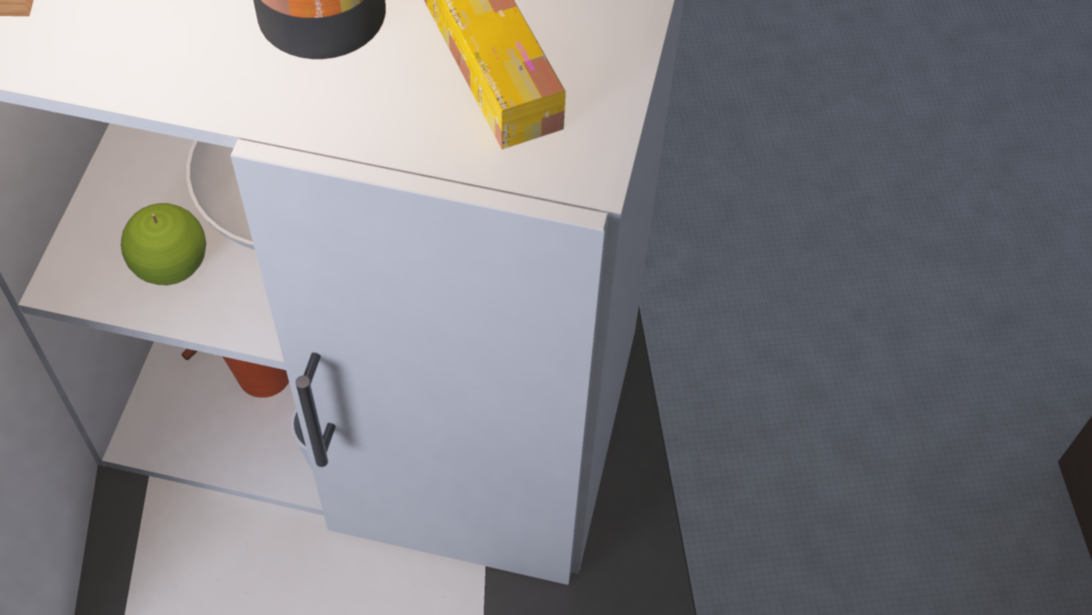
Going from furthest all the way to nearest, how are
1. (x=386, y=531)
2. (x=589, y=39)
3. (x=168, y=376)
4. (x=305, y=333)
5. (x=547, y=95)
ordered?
(x=168, y=376), (x=386, y=531), (x=305, y=333), (x=589, y=39), (x=547, y=95)

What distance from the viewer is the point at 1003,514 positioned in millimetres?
2478

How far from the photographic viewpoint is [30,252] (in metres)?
1.204

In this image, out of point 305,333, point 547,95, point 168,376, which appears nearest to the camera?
point 547,95

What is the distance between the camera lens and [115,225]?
1.246 m

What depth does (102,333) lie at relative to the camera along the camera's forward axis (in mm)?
1387

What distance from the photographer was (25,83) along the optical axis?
3.108ft

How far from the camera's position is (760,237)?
9.095 feet

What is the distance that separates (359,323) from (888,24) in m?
2.268

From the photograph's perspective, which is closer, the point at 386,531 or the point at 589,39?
the point at 589,39

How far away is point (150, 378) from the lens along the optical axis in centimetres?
150.2

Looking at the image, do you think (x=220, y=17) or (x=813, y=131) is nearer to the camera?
(x=220, y=17)

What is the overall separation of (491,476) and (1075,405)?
1.685 m

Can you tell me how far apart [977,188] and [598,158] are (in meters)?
2.091

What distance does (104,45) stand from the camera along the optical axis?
3.170 ft

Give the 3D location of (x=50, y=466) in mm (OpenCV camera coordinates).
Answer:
(-447, 143, 1305)

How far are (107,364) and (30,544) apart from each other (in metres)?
0.223

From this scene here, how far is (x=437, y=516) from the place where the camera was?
4.383 feet

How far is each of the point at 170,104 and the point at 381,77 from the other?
0.138m

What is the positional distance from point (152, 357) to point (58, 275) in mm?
308

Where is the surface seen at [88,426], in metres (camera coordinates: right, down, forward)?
(-0.442, 0.115, 1.400)

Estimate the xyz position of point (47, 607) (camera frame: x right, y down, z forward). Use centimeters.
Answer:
(-44.6, 26.8, 129.4)
